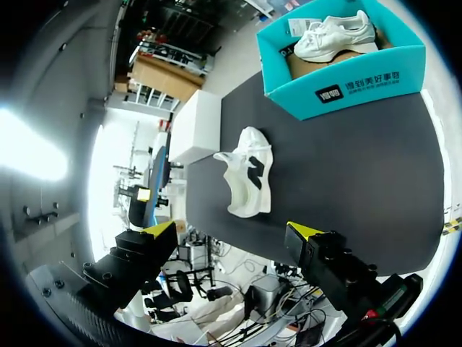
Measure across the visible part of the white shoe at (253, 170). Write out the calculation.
Real size: about 14.2 cm
Edge pixels: (224, 179), (270, 166)
Size in the image = sqrt((270 - 224)^2 + (179 - 166)^2) = 48 px
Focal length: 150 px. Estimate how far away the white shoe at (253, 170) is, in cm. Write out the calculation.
Distance = focal length * real size / size in the image = 150 * 14.2 / 48 = 44.4 cm
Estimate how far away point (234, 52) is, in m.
2.23
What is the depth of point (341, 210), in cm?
27.6
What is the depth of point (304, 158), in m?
0.37
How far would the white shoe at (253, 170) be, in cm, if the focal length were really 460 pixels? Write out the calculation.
Distance = focal length * real size / size in the image = 460 * 14.2 / 48 = 136.1 cm
